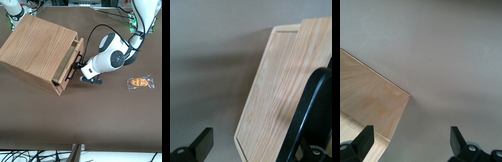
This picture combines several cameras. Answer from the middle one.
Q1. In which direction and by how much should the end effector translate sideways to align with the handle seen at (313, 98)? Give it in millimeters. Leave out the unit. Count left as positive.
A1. -54

